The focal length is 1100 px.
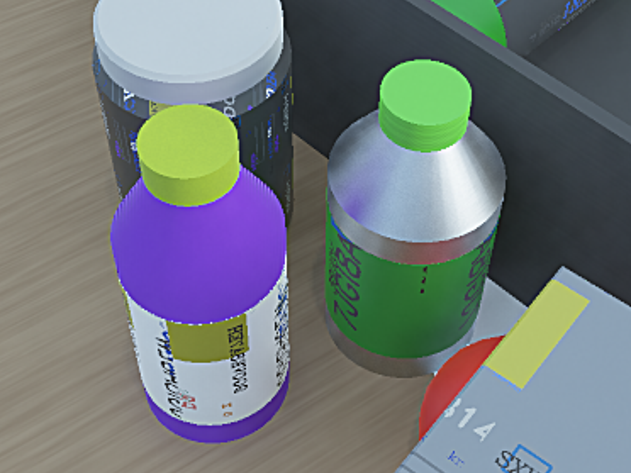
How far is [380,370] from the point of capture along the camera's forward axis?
440mm

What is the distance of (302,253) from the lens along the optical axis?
48.0cm

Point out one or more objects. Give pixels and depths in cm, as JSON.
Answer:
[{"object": "bottle", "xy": [204, 278], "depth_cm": 34.5}]

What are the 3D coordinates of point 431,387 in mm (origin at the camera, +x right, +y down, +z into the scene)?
(41, 53, 390)

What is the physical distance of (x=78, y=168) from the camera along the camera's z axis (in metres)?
0.508

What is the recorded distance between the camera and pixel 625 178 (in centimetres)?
37.1

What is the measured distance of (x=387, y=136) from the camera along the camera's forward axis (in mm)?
362

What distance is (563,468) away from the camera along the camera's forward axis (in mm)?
213

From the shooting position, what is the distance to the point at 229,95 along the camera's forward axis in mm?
392

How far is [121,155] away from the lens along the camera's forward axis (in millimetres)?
426
